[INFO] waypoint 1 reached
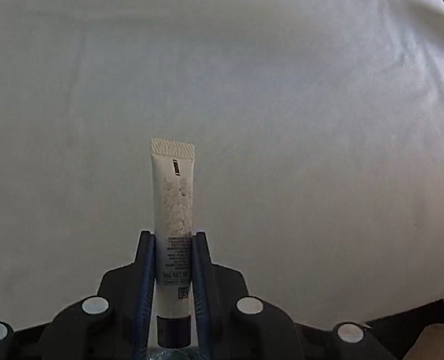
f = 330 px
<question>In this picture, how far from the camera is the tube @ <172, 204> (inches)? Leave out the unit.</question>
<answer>4.3</answer>
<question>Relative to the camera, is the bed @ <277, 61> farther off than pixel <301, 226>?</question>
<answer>Yes</answer>
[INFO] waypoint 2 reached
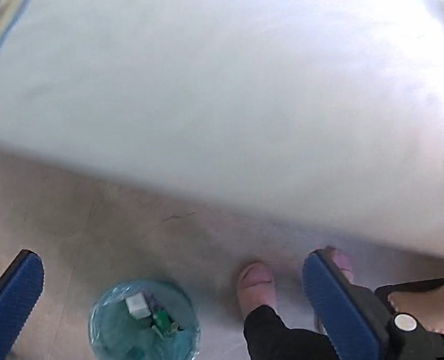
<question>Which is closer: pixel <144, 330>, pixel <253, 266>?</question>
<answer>pixel <144, 330></answer>
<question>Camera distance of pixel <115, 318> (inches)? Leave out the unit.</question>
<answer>28.1</answer>
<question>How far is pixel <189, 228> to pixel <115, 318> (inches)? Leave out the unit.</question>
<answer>13.1</answer>
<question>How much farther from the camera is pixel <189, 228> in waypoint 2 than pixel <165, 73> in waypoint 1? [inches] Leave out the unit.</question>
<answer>27.9</answer>
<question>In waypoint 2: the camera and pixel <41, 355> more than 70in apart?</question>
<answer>No</answer>
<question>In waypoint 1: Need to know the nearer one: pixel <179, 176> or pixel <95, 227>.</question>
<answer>pixel <179, 176></answer>
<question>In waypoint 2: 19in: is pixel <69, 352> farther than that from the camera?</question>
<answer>Yes</answer>
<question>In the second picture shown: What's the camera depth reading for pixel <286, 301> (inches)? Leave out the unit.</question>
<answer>35.2</answer>
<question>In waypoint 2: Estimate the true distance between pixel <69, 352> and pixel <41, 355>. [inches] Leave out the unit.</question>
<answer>4.1</answer>
